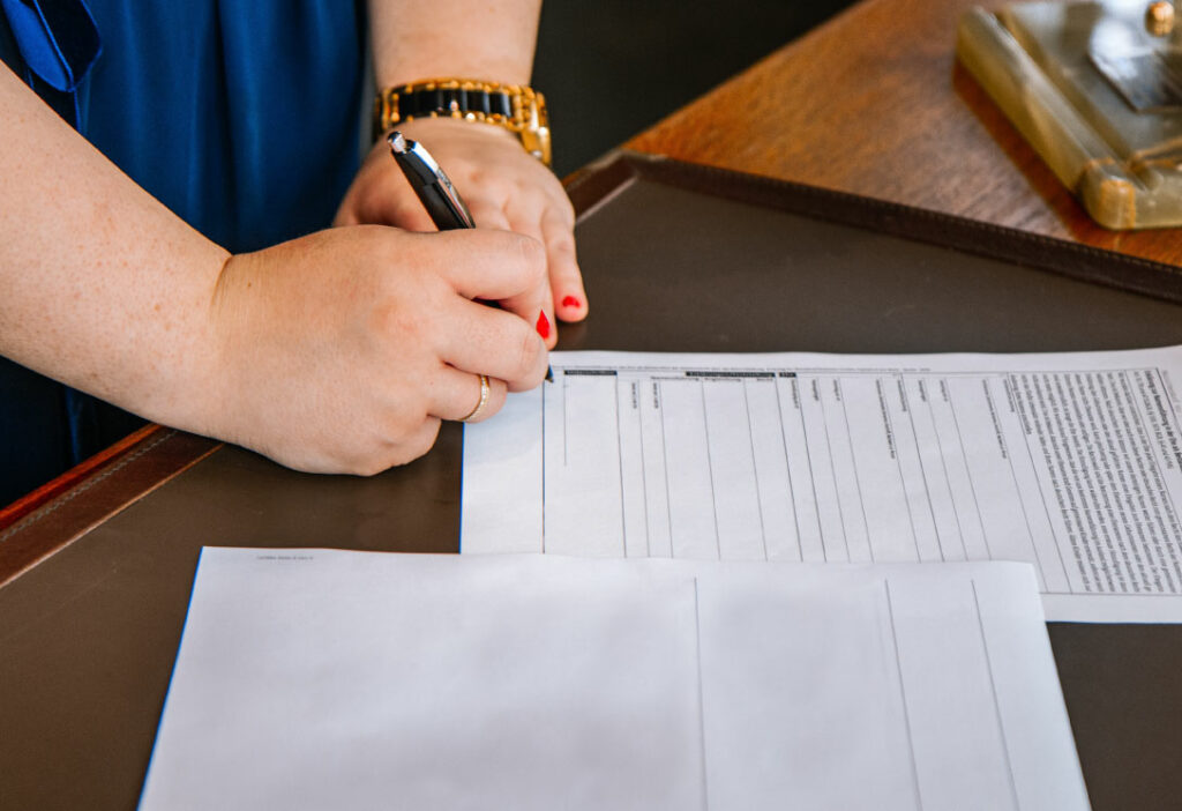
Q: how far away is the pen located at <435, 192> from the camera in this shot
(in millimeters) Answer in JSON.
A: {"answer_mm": 492}
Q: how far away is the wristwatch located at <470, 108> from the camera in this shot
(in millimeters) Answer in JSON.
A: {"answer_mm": 605}
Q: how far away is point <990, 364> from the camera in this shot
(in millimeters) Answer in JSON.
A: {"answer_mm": 515}
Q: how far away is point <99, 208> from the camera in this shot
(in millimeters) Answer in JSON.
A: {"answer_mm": 459}
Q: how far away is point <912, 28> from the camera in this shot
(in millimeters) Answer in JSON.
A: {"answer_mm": 712}
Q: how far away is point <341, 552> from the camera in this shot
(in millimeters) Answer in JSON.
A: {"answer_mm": 454}
